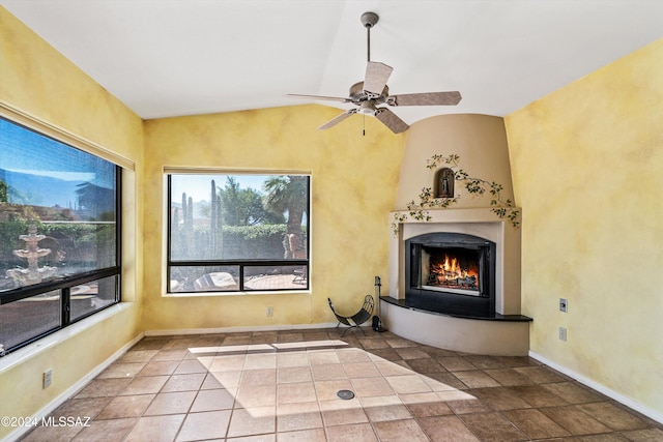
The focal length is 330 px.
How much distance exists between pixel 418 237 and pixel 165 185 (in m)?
3.25

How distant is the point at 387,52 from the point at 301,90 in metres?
1.31

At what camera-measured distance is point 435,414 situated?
96.7 inches

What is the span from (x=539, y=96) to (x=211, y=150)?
371cm

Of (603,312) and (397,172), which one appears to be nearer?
(603,312)

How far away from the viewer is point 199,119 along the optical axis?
4.16m

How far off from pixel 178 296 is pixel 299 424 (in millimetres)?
2553

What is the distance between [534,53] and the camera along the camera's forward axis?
265 cm

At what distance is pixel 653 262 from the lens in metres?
2.42

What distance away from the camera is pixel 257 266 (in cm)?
437

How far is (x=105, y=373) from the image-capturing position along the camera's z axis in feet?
10.2

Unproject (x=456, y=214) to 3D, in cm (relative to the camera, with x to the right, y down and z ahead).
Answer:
(143, -7, 380)

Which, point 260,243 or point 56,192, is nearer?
point 56,192

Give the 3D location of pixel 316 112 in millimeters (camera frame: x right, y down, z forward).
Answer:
(-199, -1442, 4398)

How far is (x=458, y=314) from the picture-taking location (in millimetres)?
3660

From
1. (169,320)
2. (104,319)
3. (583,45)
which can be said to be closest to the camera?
(583,45)

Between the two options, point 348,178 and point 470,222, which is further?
point 348,178

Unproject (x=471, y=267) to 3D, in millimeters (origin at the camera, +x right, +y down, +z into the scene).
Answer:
(1719, 571, 4062)

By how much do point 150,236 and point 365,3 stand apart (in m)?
3.52

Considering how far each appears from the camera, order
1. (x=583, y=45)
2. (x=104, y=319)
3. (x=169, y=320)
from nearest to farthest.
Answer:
(x=583, y=45) → (x=104, y=319) → (x=169, y=320)

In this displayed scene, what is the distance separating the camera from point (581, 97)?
9.63 feet

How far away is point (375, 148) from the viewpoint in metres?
4.48

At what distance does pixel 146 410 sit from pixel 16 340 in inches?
40.1
